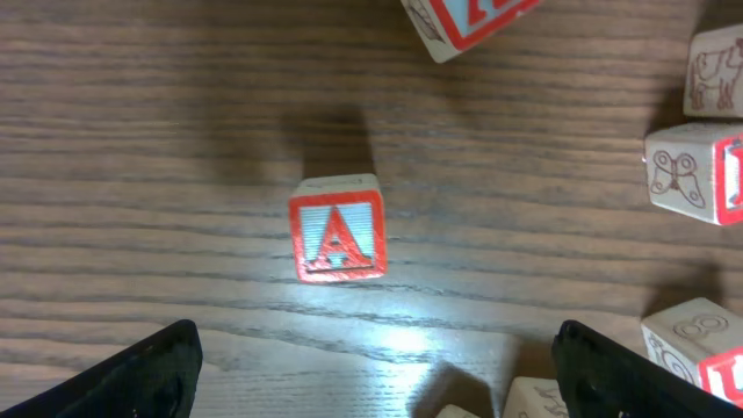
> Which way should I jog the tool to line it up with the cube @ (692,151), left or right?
Confirmed: right.
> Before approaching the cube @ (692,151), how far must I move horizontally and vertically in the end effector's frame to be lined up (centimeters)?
Move 11.0 centimeters right and 3.4 centimeters up.
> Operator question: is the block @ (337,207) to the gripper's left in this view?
Yes.
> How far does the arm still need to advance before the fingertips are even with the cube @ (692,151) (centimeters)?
Approx. 5.4 centimeters.
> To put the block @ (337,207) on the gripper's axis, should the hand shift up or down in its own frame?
Move the gripper up.
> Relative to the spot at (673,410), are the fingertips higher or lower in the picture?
The fingertips are higher in the picture.
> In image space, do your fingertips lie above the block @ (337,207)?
No.
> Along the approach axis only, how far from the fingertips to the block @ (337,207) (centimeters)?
About 3.6 centimeters.
